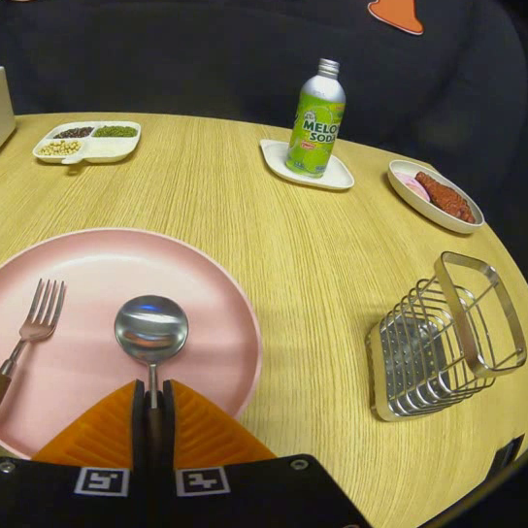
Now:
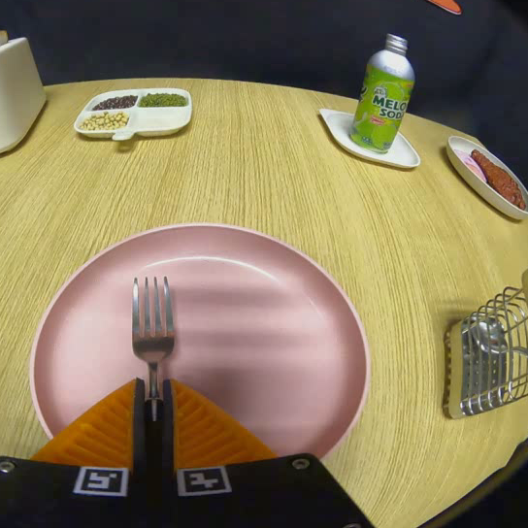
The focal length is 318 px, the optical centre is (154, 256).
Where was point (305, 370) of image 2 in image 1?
[206, 361]
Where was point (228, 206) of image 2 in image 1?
[153, 220]
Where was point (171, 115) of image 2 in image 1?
[119, 144]
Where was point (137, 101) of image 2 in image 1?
[92, 132]
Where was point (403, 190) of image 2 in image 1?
[331, 209]
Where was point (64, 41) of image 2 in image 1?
[40, 72]
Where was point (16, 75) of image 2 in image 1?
out of view
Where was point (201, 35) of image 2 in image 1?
[163, 72]
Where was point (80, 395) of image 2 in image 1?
out of view
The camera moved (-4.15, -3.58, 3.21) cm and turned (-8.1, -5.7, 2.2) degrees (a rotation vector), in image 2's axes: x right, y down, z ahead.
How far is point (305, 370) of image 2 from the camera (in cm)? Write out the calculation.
Match in image 1: (206, 361)
Lens distortion: too large to triangulate
Depth: about 17.5 cm
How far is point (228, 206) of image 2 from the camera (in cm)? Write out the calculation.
Match in image 1: (153, 220)
Lens distortion: too large to triangulate
Depth: about 28.9 cm
